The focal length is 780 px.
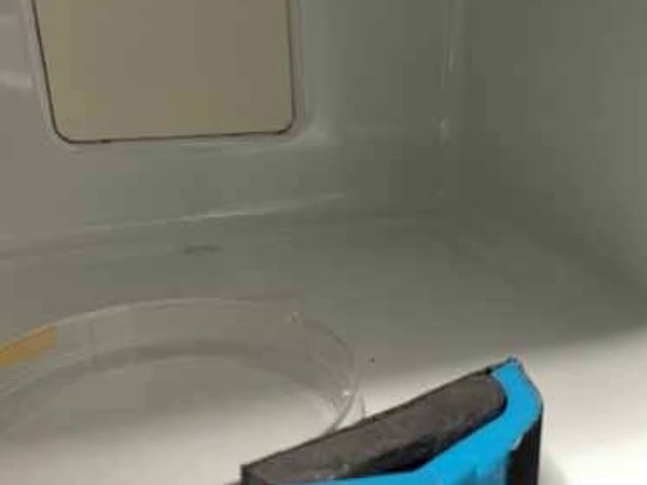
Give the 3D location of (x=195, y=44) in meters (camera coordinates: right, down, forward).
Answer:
(-0.054, -0.085, 0.354)

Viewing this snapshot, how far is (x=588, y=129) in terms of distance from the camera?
28.9 centimetres

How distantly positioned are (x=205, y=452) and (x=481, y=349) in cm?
9.7

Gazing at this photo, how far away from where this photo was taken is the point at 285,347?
0.228 metres

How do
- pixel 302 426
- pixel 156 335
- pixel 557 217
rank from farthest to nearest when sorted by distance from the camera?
pixel 557 217
pixel 156 335
pixel 302 426

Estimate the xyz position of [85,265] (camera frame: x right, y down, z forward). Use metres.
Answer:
(-0.095, 0.010, 0.329)

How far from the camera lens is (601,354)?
23.8 cm

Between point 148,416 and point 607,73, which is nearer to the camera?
point 148,416

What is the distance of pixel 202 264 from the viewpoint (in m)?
0.324

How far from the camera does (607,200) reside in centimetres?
28.1

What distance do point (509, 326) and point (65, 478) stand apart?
145 millimetres

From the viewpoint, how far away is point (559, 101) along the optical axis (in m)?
0.307

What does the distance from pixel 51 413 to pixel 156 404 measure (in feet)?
0.088

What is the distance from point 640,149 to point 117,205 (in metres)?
0.226

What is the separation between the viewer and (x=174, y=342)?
0.239 meters

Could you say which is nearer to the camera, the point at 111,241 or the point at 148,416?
the point at 148,416

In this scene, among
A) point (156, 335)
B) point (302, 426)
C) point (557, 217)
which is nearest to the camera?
point (302, 426)

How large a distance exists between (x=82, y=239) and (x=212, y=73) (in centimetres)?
9.3

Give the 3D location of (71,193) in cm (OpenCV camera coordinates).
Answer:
(-10.8, -2.1, 35.8)

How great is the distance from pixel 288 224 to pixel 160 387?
15.4 cm

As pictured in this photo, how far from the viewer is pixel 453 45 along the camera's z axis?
38.0 cm

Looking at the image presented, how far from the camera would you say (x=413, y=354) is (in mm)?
245

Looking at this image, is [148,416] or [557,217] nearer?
[148,416]
